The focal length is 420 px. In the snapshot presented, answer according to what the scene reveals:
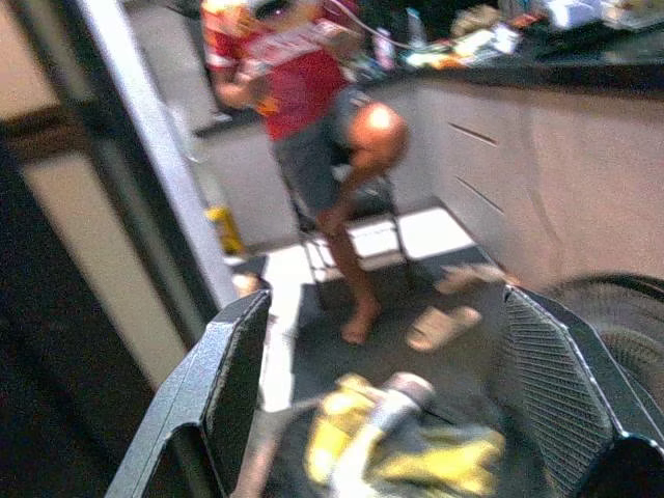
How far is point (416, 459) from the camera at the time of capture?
0.426m

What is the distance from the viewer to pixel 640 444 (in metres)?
0.064

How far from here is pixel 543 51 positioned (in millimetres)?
1016

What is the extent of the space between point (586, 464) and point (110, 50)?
1.179m

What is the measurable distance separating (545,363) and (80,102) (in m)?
1.109

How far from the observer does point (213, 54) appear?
1.350 metres

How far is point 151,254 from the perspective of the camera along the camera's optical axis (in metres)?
0.958

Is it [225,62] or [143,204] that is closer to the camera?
[143,204]

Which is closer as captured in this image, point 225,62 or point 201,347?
point 201,347

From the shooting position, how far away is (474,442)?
423 mm

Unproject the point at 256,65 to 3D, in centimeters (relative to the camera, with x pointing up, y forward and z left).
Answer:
(51.9, 119.7, 22.5)

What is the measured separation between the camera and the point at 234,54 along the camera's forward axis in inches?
52.37

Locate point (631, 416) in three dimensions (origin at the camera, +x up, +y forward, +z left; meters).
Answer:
(-0.026, 0.067, -0.046)

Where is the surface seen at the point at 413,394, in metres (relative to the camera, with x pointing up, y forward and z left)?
(-0.175, 0.514, -0.093)

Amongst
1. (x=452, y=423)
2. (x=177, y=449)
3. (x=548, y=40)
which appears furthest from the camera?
(x=548, y=40)

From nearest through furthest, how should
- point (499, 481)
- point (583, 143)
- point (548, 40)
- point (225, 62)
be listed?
point (499, 481), point (583, 143), point (548, 40), point (225, 62)

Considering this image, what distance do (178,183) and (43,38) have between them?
0.446 metres

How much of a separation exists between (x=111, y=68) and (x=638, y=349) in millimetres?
1135

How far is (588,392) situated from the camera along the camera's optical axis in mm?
74

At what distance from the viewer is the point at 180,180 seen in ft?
3.864

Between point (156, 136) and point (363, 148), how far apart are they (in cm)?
58.1

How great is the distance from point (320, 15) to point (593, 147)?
0.876 m

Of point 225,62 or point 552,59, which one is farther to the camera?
point 225,62
